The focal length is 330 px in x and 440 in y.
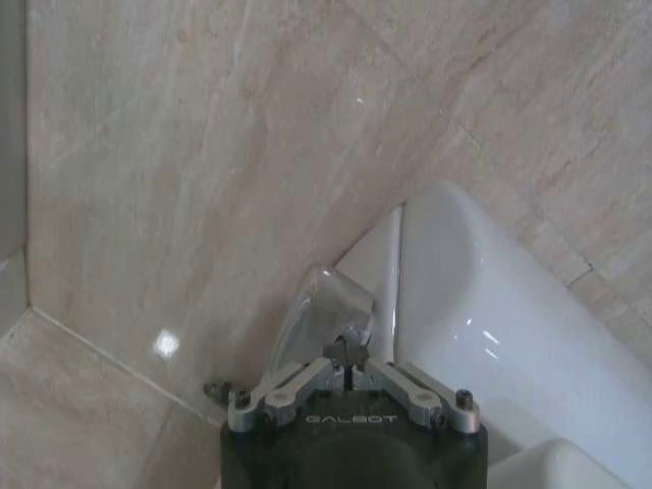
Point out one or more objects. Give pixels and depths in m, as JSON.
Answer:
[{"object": "chrome fitting", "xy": [324, 311], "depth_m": 0.247}]

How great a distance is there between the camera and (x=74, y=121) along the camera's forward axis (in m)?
0.371

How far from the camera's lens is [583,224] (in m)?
0.317

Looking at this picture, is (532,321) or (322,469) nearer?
(322,469)

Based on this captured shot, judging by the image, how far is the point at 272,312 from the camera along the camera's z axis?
0.462 metres

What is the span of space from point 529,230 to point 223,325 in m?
0.408

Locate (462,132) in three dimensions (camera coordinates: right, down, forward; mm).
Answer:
(121, -78, 298)

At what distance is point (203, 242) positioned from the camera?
419 mm

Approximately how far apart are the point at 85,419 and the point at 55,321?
13.8 centimetres

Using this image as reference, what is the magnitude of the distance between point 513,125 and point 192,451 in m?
0.671

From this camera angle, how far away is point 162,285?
47.5cm

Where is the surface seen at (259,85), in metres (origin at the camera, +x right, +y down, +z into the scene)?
(-0.066, -0.116, 0.315)

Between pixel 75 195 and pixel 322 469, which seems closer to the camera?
pixel 322 469

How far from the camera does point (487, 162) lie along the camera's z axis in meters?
0.305

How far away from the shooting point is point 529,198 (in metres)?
0.313

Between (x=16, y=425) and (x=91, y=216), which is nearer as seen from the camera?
(x=91, y=216)

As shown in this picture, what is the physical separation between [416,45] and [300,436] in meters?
0.250

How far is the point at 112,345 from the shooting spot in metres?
0.575
